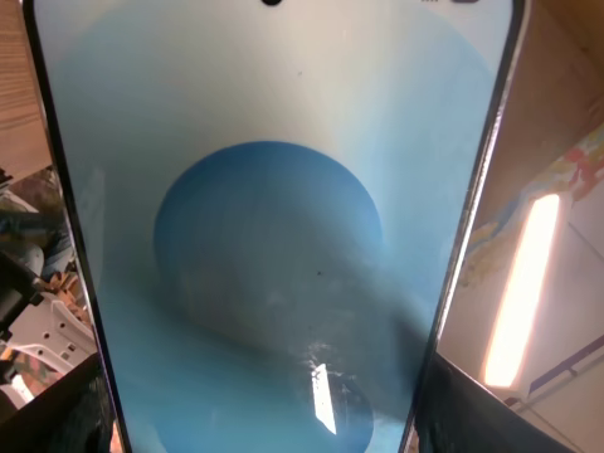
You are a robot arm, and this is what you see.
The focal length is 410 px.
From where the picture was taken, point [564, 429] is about 219.6 cm away.
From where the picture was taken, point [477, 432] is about 6.9 cm away.
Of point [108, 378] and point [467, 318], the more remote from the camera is point [467, 318].
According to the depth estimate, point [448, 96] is 6.7 cm from the camera.
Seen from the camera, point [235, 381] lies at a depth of 8.8 cm.
